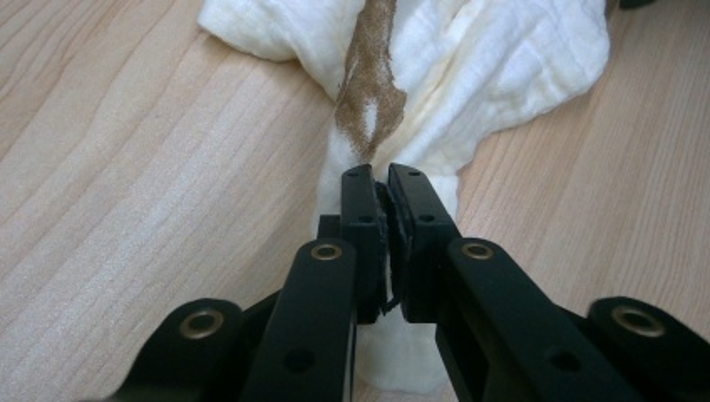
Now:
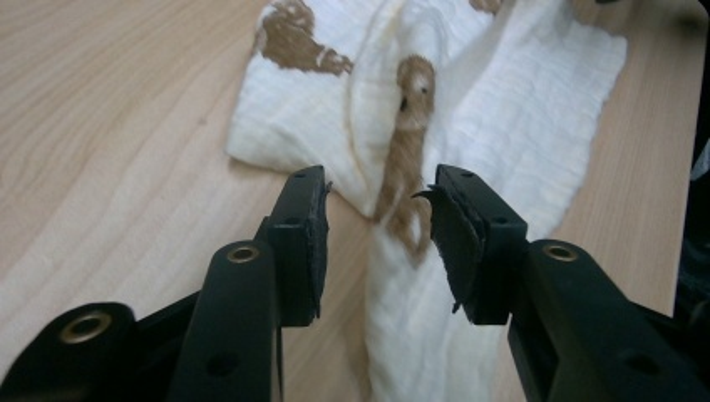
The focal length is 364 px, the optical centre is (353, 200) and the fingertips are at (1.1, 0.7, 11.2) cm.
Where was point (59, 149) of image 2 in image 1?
[29, 55]
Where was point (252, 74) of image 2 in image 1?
out of view
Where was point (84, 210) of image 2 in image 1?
[62, 127]
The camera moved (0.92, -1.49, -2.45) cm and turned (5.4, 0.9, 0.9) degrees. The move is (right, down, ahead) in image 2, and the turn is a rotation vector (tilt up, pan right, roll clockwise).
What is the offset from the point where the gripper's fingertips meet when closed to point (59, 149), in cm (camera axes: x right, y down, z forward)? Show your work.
Match in image 1: (29, 55)
Lens distortion: small
With the camera's turn undone = (29, 55) rotated by (-5.4, -0.9, -0.9) degrees = (27, 97)
Parallax in y = 97 - 149 = -52 px
Pixels from centre = 97 - 200 = -103 px
Depth = (focal length * move down - pixels from centre * move ahead) / parallax = (364 * (-1.49) - (-103) * (-2.45)) / (-52) = (-542.36 - 252.35) / (-52) = -794.71 / (-52) = 15.3 cm
Right of the camera = (x - centre x) * depth / focal length = (59 - 353) * 15.3 / 364 = -12.4 cm
Down from the camera = (y - centre y) * depth / focal length = (149 - 200) * 15.3 / 364 = -2.1 cm
From the fingertips = (right, down, depth) - fingertips = (-12.4, -2.1, 15.3) - (1.1, 0.7, 11.2) = (-13.5, -2.8, 4.1) cm
Between the fingers? no
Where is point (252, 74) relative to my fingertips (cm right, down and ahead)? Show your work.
Match in image 1: out of view, so can't triangulate
Estimated depth ~ 16.9 cm
Right of the camera = (x - centre x) * depth / focal length = (252 - 353) * 16.9 / 364 = -4.7 cm
Down from the camera = (y - centre y) * depth / focal length = (74 - 200) * 16.9 / 364 = -5.8 cm
From the fingertips = (right, down, depth) - fingertips = (-4.7, -5.8, 16.9) - (1.1, 0.7, 11.2) = (-5.8, -6.5, 5.7) cm
Between the fingers? no
